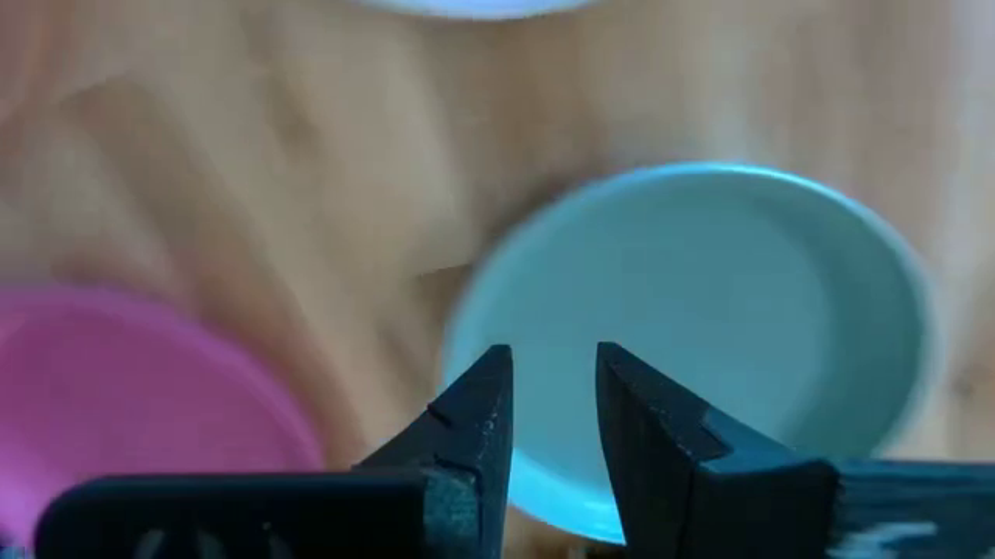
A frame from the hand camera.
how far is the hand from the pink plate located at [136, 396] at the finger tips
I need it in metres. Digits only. 0.249
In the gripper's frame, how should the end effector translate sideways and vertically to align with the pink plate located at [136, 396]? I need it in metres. 0.199 to the left, 0.088 down
